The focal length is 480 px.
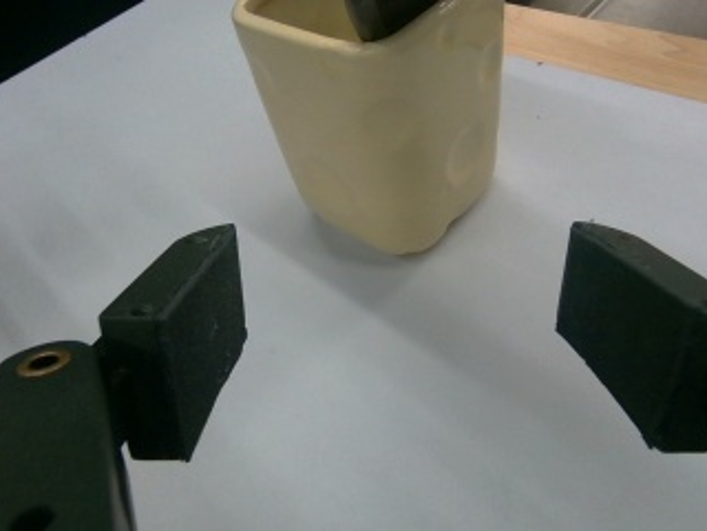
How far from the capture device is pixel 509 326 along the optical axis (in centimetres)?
20.4

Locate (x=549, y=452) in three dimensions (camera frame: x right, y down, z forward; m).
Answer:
(0.071, 0.068, 0.171)

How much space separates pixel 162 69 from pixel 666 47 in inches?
15.14

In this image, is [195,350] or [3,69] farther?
[3,69]

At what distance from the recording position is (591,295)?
93 mm

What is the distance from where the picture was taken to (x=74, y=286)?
266 millimetres

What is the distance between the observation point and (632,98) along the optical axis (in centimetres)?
27.7

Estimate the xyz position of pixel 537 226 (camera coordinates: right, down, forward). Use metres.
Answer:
(0.091, -0.019, 0.233)

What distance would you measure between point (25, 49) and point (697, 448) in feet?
3.441

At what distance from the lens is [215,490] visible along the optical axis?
0.185m

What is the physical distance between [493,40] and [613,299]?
131 mm

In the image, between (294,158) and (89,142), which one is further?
(89,142)

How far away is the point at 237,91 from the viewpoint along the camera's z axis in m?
0.356

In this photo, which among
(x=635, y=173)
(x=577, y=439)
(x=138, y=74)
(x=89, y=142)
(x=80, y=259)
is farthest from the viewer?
(x=138, y=74)

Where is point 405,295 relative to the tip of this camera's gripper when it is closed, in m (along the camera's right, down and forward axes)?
(0.012, 0.007, 0.111)

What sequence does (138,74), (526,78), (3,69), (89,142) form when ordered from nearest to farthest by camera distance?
(526,78)
(89,142)
(138,74)
(3,69)

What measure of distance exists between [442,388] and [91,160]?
0.287 m

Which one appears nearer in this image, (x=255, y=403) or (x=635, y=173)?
(x=255, y=403)

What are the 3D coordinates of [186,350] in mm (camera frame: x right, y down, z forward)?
(-26, 14, 77)

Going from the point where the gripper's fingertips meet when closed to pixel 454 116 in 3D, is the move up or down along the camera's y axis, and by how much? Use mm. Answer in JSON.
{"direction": "up", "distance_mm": 64}

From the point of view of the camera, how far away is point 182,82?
0.377 meters

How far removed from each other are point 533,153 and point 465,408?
0.499 feet

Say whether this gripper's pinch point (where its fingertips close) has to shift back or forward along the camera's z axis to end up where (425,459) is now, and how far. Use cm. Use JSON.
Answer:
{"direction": "forward", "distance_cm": 6.6}

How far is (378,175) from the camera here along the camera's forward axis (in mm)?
186

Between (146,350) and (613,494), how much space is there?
0.529 ft

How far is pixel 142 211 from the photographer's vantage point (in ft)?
0.965

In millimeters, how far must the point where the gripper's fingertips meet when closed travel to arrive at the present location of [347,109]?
81
